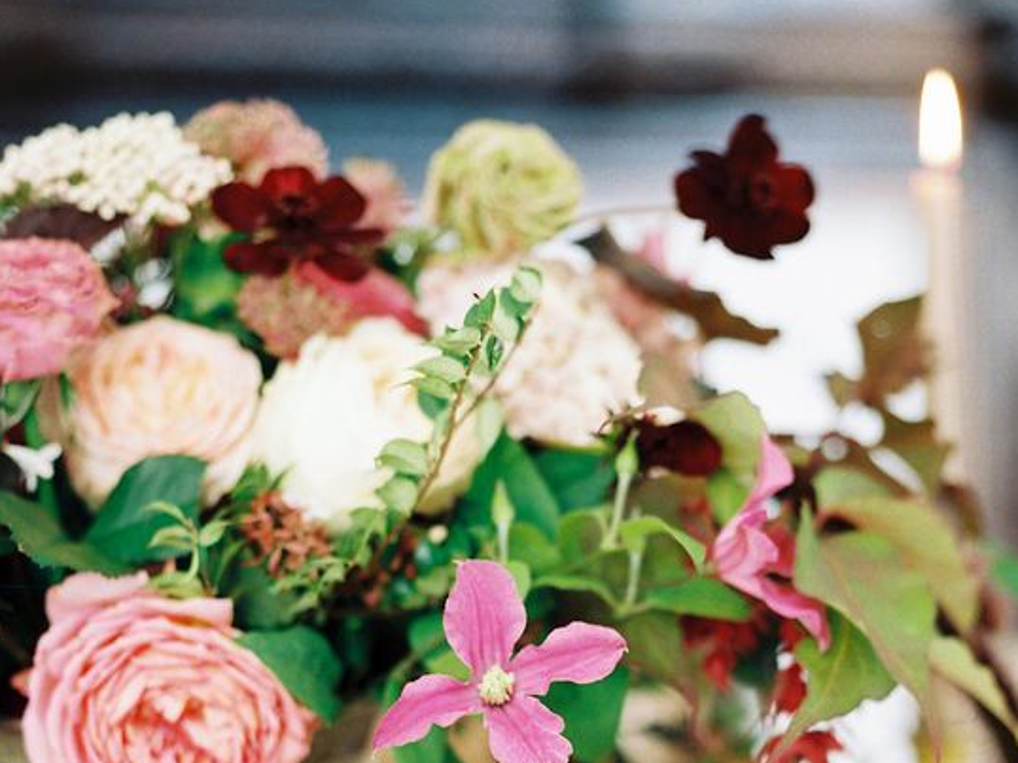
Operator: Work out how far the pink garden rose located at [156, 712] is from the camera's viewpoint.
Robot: Around 807 millimeters.
